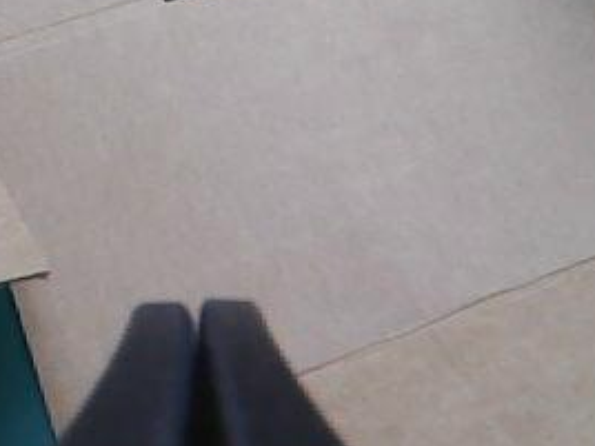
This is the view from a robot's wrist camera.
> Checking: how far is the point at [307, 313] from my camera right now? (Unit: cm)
roughly 24.7 cm
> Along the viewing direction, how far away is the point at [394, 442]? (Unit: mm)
roughly 238 mm
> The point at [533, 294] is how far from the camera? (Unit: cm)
roughly 25.3 cm
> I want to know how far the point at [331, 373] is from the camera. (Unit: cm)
roughly 24.3 cm
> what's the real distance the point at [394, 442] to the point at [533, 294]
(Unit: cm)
roughly 4.6 cm
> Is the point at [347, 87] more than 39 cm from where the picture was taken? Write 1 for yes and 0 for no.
0
